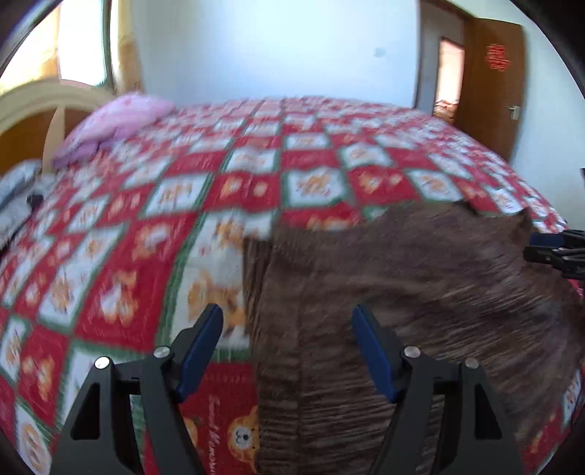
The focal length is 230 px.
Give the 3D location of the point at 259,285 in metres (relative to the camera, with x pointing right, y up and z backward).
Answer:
(-0.018, -0.025, -0.151)

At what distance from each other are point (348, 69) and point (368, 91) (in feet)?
0.840

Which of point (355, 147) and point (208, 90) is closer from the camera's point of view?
point (355, 147)

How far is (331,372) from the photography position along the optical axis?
10.7 cm

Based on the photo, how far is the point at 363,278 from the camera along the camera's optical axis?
15.4cm

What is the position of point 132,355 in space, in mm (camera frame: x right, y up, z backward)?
(-104, -72, -111)

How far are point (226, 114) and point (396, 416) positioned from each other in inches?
31.41

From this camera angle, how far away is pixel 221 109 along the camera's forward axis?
0.724 m

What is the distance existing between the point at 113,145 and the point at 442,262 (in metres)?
0.908

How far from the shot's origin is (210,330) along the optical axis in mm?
89

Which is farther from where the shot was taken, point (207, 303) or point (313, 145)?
point (313, 145)

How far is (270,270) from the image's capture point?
156mm

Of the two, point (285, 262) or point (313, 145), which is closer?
point (285, 262)

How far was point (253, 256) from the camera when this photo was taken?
16.5cm

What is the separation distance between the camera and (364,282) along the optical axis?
151 millimetres

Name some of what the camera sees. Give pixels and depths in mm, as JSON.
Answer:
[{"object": "pink pillow", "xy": [117, 121], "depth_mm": 562}]

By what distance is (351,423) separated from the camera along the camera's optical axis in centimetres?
8.7

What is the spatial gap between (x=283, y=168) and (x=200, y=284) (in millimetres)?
207
